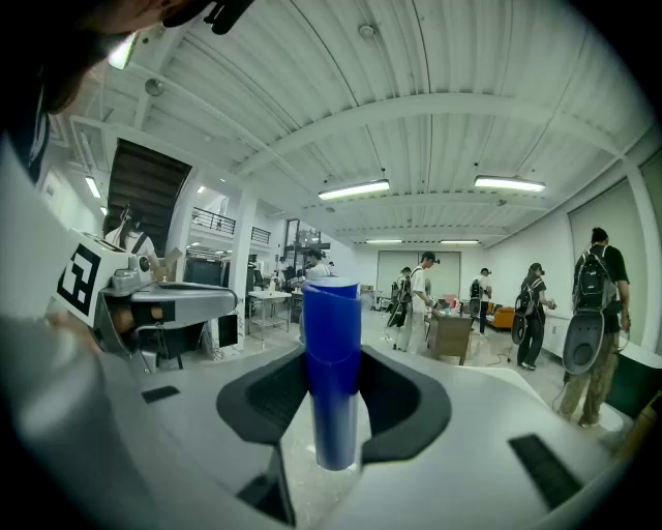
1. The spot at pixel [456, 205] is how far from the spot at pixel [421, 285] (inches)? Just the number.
93.0
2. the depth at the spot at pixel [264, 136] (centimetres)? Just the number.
163.0
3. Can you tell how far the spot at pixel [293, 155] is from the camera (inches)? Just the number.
80.3
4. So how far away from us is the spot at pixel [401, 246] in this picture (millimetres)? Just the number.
5179
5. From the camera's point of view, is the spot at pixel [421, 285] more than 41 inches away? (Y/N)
Y.
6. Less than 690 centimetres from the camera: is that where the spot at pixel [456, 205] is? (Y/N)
Y.
